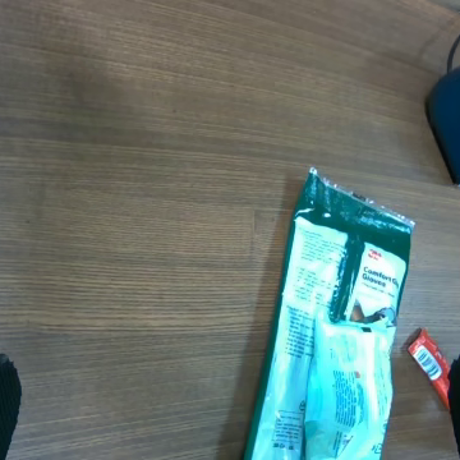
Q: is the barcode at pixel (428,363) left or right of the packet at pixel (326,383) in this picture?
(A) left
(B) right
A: B
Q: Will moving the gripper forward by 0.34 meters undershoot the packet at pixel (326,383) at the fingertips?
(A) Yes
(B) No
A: B
